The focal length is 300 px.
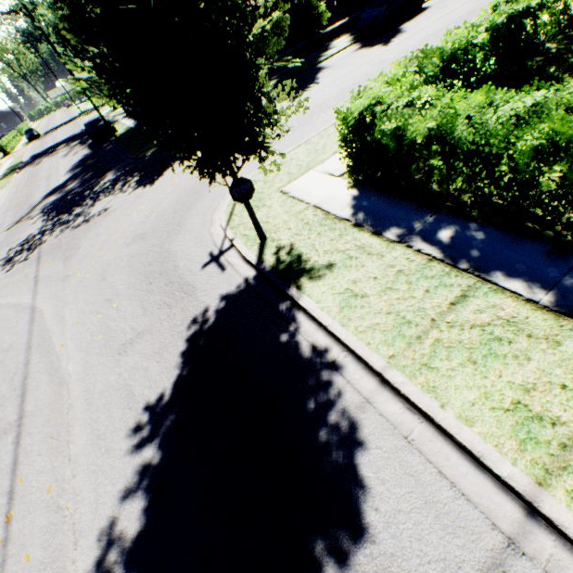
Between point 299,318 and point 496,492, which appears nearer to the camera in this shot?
point 496,492

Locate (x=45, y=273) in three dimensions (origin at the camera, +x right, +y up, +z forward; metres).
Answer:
(-8.16, 0.42, 10.05)

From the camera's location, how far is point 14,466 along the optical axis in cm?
492

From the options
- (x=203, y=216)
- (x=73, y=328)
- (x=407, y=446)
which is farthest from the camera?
(x=203, y=216)

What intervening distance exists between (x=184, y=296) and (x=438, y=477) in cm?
558

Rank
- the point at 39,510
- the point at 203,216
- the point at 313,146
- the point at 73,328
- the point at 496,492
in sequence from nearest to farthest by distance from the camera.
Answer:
the point at 496,492 < the point at 39,510 < the point at 73,328 < the point at 203,216 < the point at 313,146

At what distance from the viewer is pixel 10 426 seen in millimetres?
5623

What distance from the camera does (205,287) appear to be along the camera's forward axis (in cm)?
663

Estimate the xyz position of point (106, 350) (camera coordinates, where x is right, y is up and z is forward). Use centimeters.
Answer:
(-380, -136, 623)

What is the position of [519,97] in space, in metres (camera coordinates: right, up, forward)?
(3.36, 2.71, 4.31)

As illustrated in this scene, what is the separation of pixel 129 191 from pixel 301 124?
807 cm

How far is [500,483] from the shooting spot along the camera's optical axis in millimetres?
2893

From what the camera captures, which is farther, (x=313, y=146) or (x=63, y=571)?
(x=313, y=146)

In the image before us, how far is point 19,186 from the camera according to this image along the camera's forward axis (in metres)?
23.7

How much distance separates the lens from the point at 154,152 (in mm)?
16405

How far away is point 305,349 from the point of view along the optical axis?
468 cm

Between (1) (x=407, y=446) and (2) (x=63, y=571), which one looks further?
(2) (x=63, y=571)

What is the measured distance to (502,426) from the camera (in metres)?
3.10

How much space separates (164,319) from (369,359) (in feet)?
14.4

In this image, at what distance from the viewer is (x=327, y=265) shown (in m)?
5.66

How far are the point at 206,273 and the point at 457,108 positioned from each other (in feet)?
18.9

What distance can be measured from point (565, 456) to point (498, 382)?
814mm

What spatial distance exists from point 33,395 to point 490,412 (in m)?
7.93
